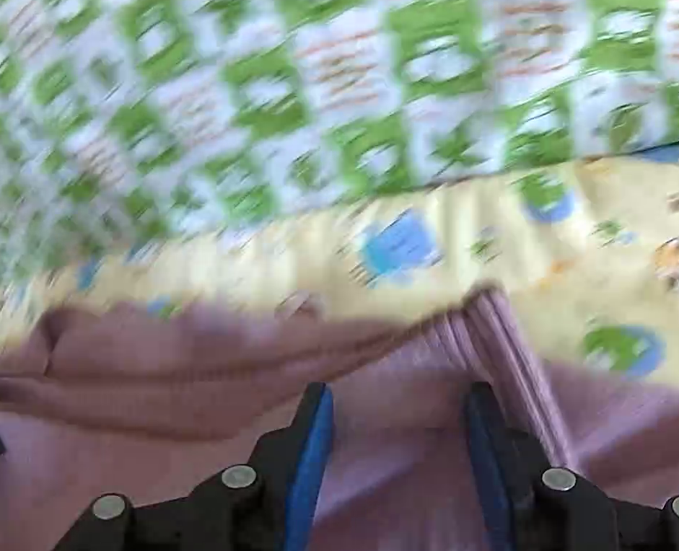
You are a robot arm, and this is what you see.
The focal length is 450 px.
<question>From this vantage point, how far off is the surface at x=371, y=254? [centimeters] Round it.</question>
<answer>20 centimetres.</answer>
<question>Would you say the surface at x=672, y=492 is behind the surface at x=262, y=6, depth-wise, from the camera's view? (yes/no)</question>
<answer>No.</answer>
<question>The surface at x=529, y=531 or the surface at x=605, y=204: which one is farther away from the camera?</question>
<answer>The surface at x=605, y=204.</answer>
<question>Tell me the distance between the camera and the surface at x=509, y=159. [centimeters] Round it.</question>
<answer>18 centimetres.</answer>
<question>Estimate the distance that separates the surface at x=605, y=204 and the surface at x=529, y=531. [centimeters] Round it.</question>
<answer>14 centimetres.</answer>
